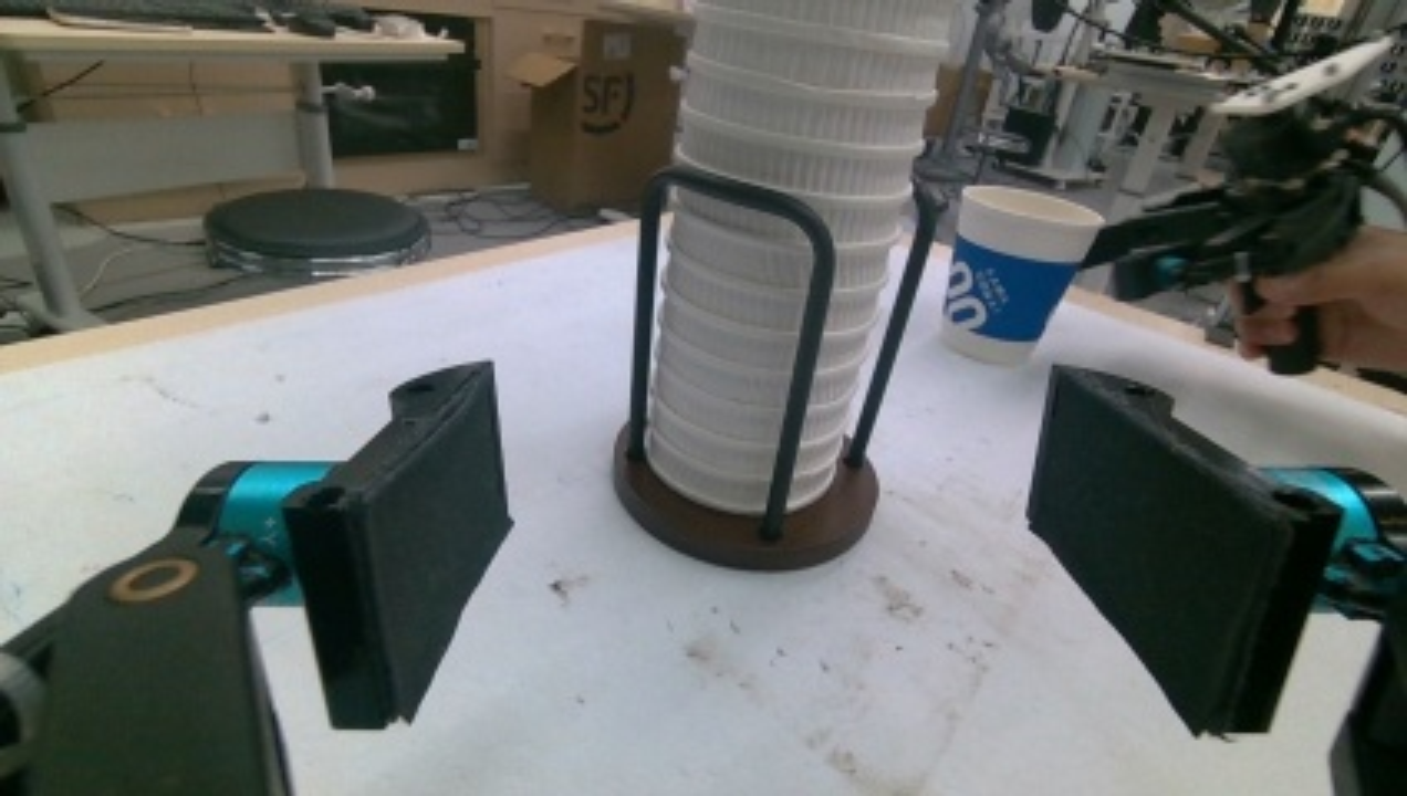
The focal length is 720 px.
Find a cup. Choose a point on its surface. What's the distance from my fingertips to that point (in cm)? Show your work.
Where the fingertips would meet: at (765, 444), depth: about 11.4 cm
Cup: at (1027, 233), depth: about 39.2 cm
Ahead = object depth - fingertip depth = 39.2 - 11.4 = 27.8 cm
Right of the fingertips: about 16.7 cm
Down from the fingertips: about -9.7 cm
Total distance = sqrt(ahead^2 + right^2 + down^2) = sqrt(27.8^2 + 16.7^2 + (-9.7)^2) = 33.8 cm
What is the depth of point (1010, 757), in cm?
20.2
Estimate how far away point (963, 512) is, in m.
0.301
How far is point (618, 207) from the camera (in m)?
2.756
